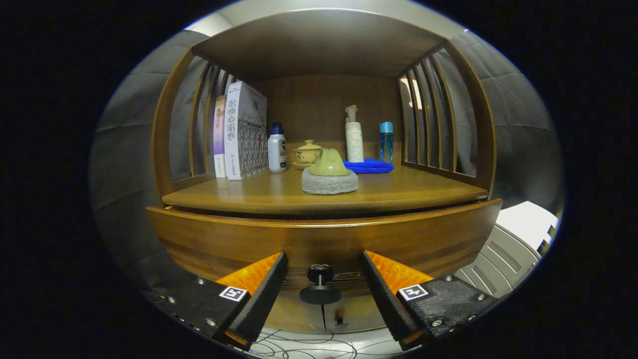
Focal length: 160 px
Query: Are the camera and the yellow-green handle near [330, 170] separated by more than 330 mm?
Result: no
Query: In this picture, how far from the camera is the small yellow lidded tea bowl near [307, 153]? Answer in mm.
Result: I'd estimate 373 mm.
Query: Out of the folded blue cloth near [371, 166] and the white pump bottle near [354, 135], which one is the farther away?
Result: The white pump bottle sits farther back.
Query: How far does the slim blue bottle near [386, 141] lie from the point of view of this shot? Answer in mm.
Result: The camera is 386 mm from the slim blue bottle near [386, 141].
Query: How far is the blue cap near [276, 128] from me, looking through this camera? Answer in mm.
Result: 356 mm from the camera.
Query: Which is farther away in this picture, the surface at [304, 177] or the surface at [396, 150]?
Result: I'd go with the surface at [396, 150].
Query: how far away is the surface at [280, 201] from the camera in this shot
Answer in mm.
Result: I'd estimate 176 mm.
